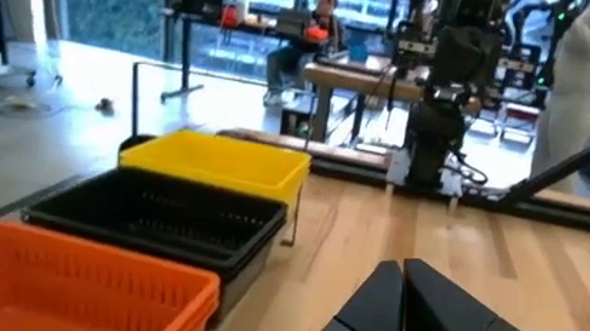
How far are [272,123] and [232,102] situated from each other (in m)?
0.871

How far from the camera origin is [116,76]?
16.756 ft

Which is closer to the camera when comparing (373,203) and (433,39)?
(433,39)

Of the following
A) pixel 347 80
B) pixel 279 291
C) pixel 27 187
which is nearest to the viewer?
pixel 279 291

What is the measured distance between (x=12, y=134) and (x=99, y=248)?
3597 mm

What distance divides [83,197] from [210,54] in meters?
4.666

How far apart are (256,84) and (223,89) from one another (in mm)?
480

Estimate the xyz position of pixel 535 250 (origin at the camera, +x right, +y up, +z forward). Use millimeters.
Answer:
(342, -120, 613)

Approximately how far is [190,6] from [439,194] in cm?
411.7

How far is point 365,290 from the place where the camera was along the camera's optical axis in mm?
85

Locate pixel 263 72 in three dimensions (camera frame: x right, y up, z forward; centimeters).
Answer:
(-28.9, 91.7, 474.4)

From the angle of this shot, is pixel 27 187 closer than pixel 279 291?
No

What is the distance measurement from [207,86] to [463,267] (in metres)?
4.862

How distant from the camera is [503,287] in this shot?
513mm

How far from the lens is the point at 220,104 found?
4.577m

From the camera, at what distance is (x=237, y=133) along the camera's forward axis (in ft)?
3.022

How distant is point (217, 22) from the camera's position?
4.388 meters

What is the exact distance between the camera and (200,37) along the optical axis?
4829 mm

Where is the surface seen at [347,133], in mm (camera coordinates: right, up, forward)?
(397, 232, 3404)

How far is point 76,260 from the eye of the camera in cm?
28.8

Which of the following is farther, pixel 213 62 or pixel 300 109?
pixel 213 62

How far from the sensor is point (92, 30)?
5.180 m

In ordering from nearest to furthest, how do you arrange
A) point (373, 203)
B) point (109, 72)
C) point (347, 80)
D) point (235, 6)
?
1. point (373, 203)
2. point (347, 80)
3. point (235, 6)
4. point (109, 72)
